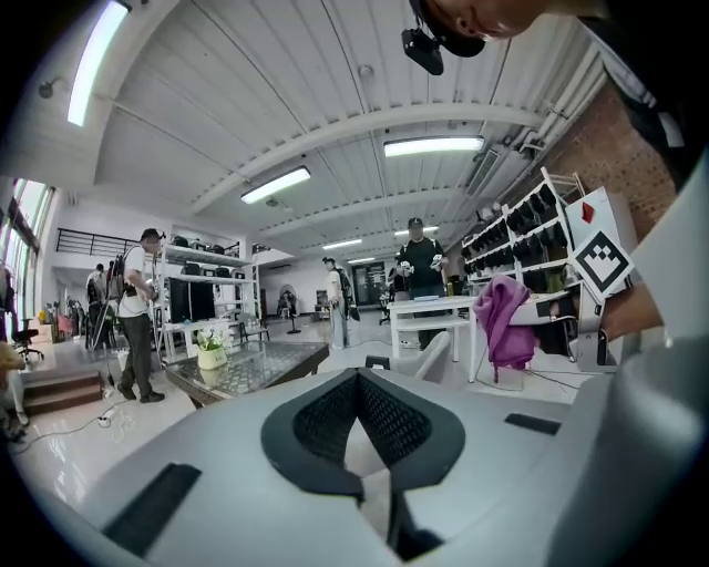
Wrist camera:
How distant is pixel (310, 193) from pixel (269, 191)?
[a] 0.99 meters [b] 1.81 meters
a
How far does pixel (234, 383) lie from the point of view of this shot?
[a] 0.30 meters [b] 0.44 meters
b
Is pixel (269, 191) less than 1.2 meters away from where the picture was taken?
[a] No [b] Yes
a
I'd like to know which is nearer the camera: pixel (366, 266) or pixel (310, 193).
[a] pixel (366, 266) [b] pixel (310, 193)
b
Please report how much more distance separates the camera from pixel (338, 234) than from pixel (264, 362).
[a] 3.03 meters [b] 4.57 meters [c] 6.89 meters
b
Find the distance between pixel (384, 237) and the camera.
[a] 5.40 meters [b] 3.17 meters [c] 9.18 meters
a
